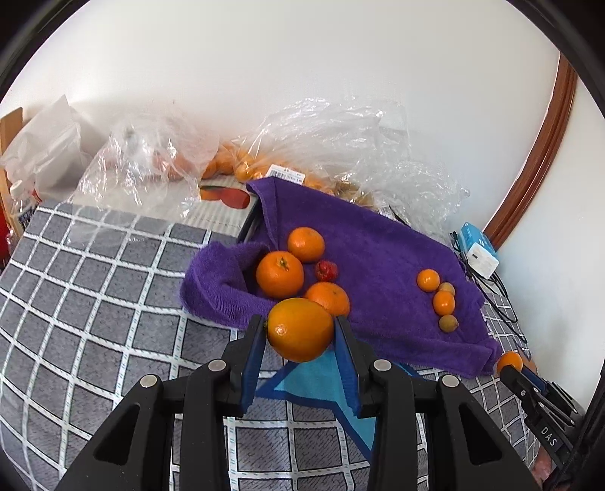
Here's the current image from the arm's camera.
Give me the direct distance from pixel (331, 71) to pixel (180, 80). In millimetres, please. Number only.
273
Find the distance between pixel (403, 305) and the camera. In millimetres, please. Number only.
255
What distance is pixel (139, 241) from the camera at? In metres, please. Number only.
0.193
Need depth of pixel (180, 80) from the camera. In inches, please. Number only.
11.2
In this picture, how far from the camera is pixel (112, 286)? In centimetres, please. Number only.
15.5
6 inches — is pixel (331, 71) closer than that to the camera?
no
